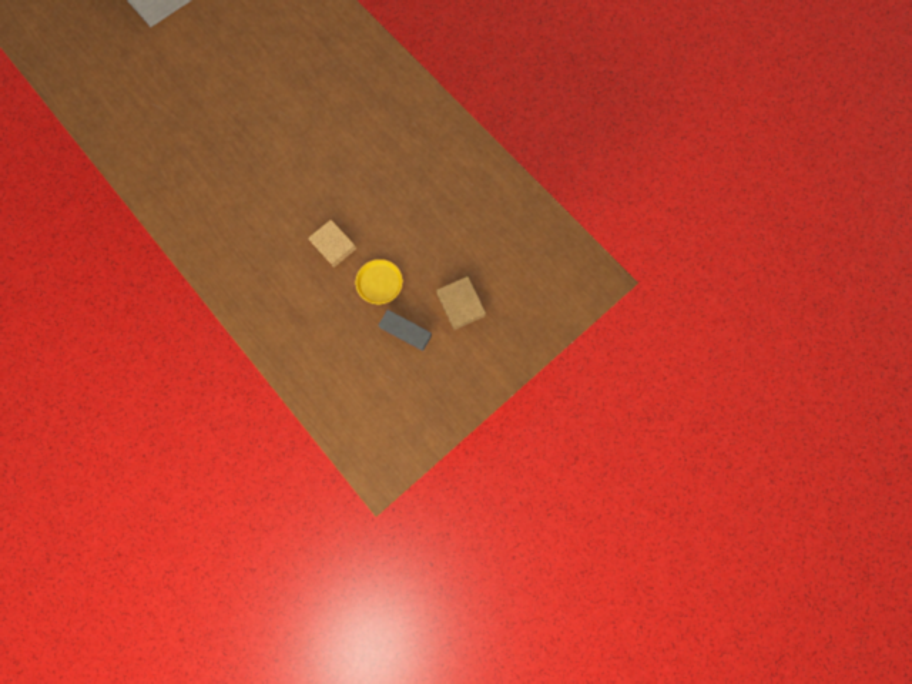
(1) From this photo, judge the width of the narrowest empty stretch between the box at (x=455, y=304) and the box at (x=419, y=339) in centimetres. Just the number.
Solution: 5.1
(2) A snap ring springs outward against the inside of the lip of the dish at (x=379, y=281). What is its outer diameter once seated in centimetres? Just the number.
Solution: 10.1
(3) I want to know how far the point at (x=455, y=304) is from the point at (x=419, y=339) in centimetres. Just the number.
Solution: 11.3
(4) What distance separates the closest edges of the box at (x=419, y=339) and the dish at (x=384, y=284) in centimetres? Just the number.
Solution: 2.1
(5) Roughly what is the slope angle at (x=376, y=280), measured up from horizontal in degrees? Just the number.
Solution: 0
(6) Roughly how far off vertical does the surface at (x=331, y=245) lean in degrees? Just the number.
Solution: 89
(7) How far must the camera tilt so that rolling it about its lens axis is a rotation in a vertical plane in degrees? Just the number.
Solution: 78
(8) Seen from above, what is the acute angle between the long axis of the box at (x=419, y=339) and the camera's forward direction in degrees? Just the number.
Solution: 62
